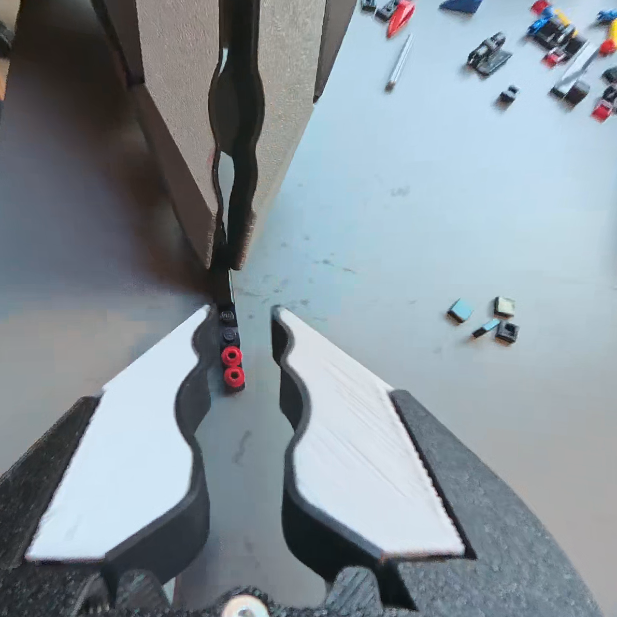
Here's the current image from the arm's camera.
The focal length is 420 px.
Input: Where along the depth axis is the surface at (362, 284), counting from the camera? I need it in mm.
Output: Approximately 191 millimetres.
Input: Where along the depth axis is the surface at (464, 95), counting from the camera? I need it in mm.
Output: Approximately 253 millimetres.
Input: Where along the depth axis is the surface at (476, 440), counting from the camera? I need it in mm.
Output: Approximately 174 millimetres.
